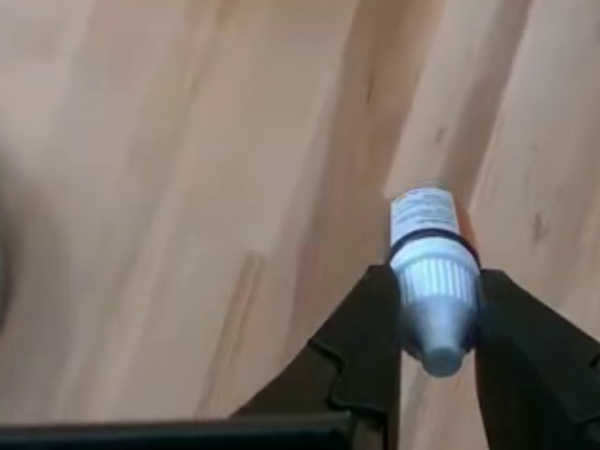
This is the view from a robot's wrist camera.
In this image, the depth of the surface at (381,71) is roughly 31.7 cm.
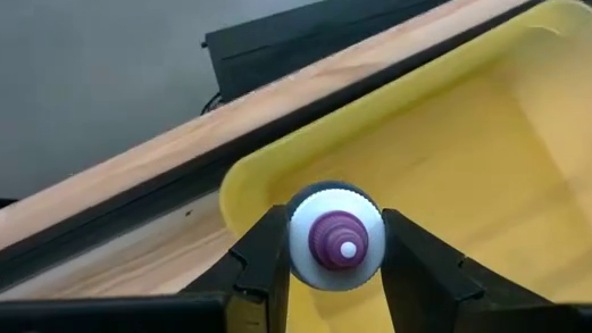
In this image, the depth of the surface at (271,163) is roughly 17.5 cm.
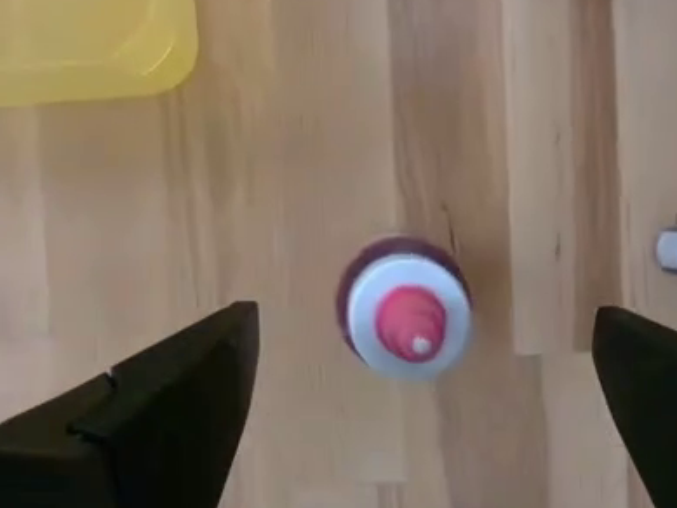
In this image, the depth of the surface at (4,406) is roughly 22.4 cm.
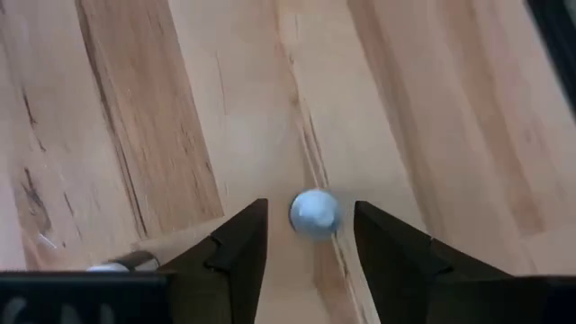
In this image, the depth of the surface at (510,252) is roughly 13.6 cm.
